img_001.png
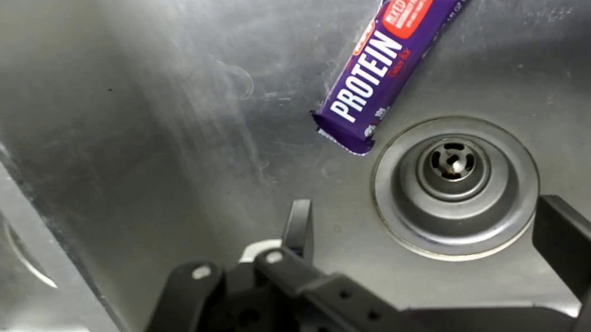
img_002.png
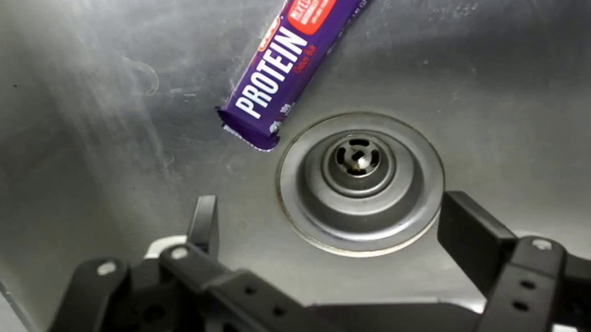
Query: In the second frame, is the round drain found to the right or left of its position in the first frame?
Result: left
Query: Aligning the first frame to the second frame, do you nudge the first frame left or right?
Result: left
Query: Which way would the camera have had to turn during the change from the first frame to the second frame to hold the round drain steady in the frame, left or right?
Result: left
